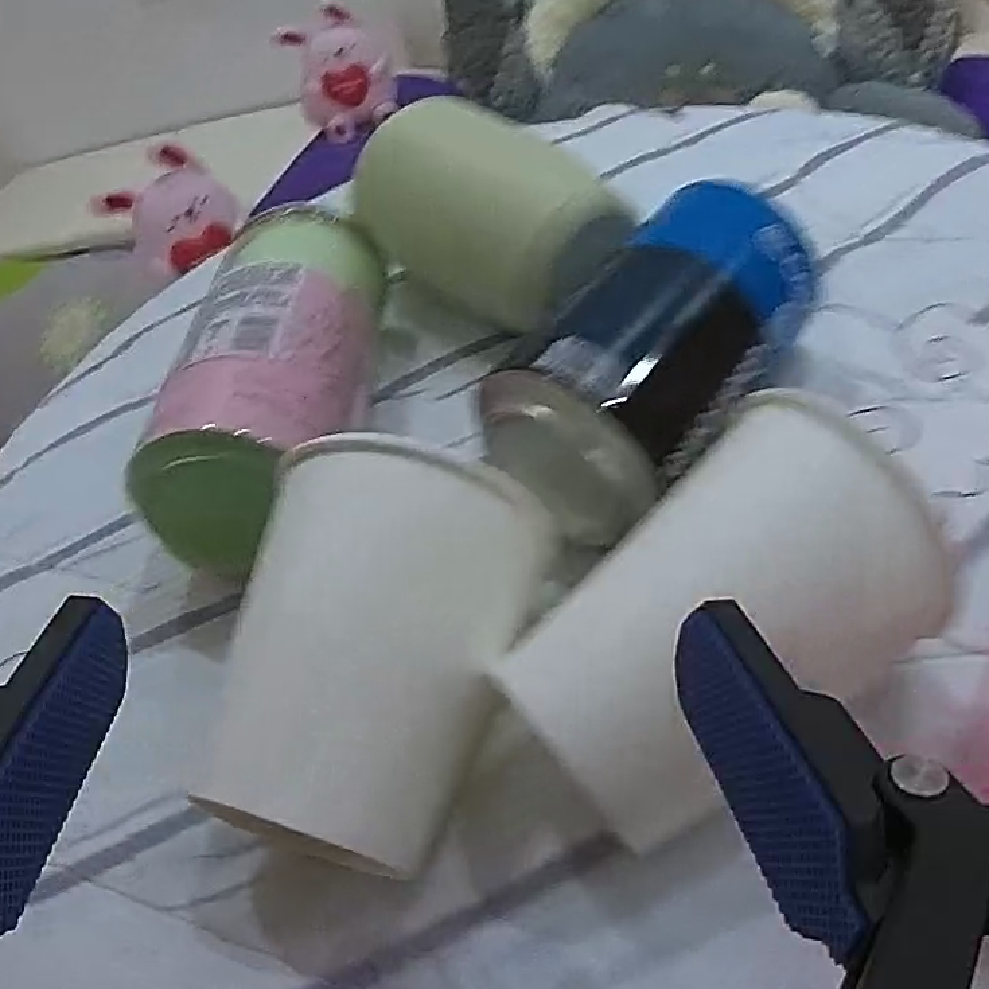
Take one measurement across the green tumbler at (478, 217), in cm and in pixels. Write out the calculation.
Actual span ~ 7.7 cm
Opposite edges: (427, 292), (538, 132)
Span in pixels = sqrt((538 - 427)**2 + (292 - 132)**2) = 195 px
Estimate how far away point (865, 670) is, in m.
0.158
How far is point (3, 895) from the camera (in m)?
0.069
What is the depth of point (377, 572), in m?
0.174
